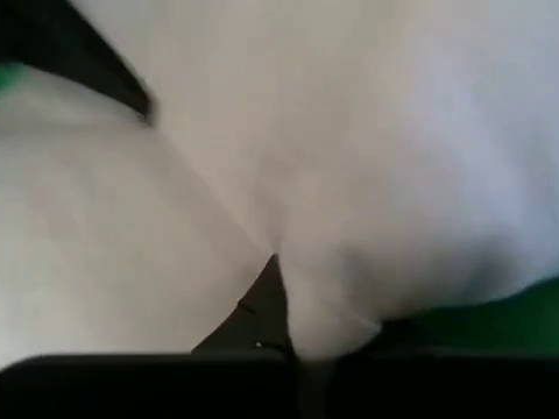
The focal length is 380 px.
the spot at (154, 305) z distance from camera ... 14.3 centimeters
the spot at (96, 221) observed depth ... 16.3 centimeters
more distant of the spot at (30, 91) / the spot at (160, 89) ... The spot at (30, 91)
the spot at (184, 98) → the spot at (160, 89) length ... 1.4 centimeters
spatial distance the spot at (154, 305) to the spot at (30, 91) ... 14.5 centimeters
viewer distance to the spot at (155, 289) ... 14.5 centimeters
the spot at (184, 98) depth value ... 16.7 centimeters
